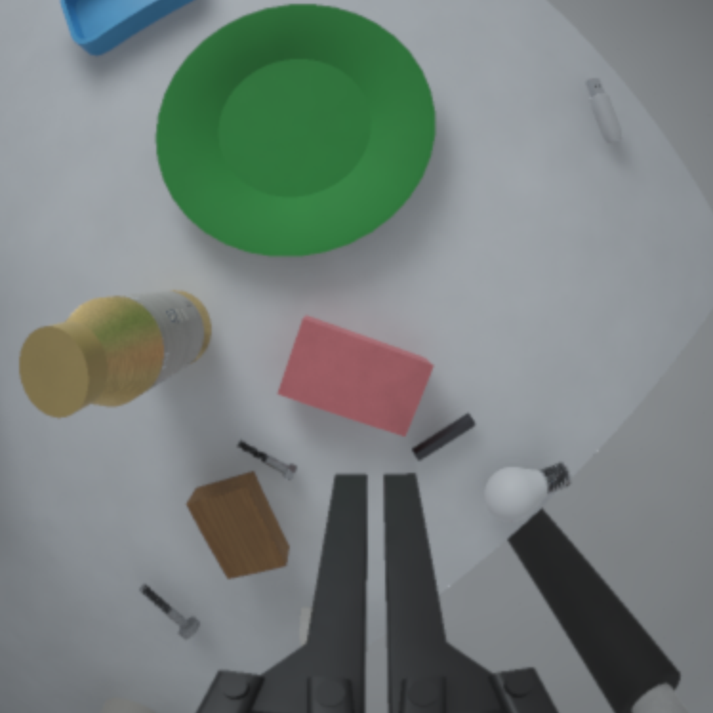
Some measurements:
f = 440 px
I'd like to know which is nearer the camera: the bulb at [523, 490] or the bottle at [113, 349].
the bottle
the depth at the block at [355, 376]? Round it.
22 cm
Camera distance of the plate at [294, 130]? Round it.
21 cm
I'd like to know which is nearer the camera: the bolt at [269, 460] or the spot at pixel [69, 391].
the spot at pixel [69, 391]
Give the depth of the spot at pixel [414, 380] relative to the camera. Round it.
22 cm
